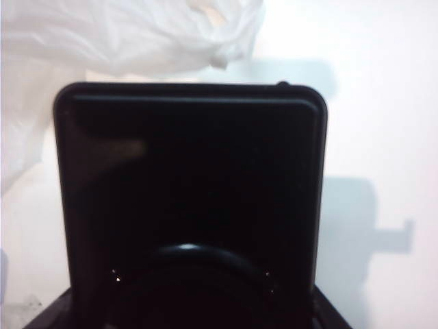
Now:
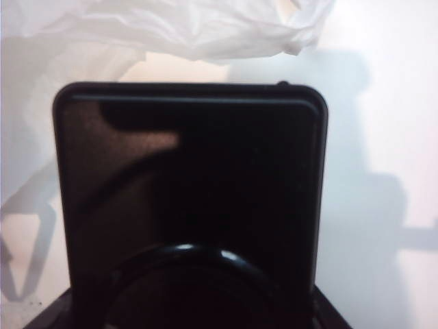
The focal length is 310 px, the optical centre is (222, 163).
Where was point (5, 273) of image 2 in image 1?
out of view
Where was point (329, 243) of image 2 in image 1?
hidden
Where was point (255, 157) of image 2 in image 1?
moved
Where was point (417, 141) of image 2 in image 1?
[354, 145]
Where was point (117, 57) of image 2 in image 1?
[50, 76]
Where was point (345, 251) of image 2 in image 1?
hidden
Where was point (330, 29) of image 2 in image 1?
[265, 41]
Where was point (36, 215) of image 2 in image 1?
out of view
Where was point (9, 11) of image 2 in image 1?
out of view
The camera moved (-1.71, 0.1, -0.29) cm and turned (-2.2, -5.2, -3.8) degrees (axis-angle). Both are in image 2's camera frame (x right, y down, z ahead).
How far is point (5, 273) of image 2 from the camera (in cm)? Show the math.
Same point in image 1: out of view, so can't triangulate
Estimated depth ≈ 25.0 cm
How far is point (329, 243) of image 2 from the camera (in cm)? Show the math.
Same point in image 1: hidden, so can't triangulate
Estimated depth ≈ 19.7 cm
